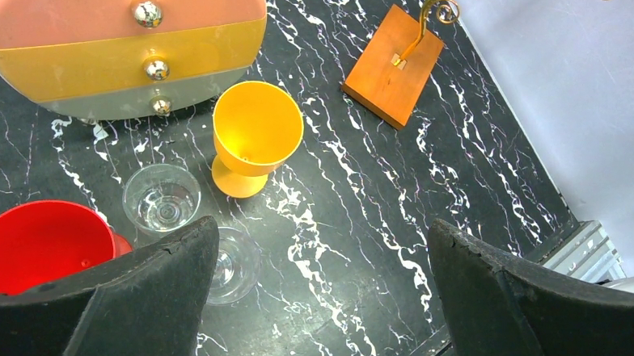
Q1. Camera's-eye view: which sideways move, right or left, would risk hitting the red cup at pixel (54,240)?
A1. left

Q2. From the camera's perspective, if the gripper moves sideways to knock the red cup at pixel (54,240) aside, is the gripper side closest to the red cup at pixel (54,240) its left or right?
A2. left

